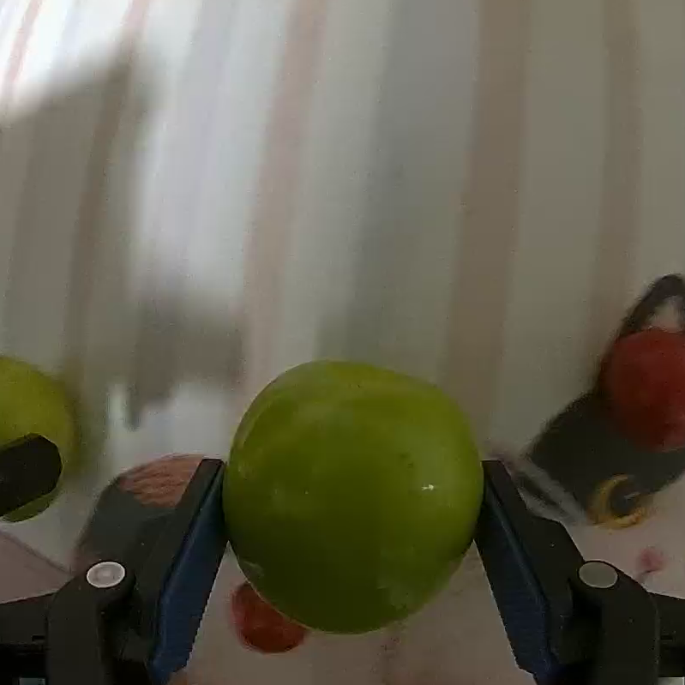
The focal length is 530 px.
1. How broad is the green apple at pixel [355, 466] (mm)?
48 mm
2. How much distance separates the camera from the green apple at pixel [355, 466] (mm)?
88 mm
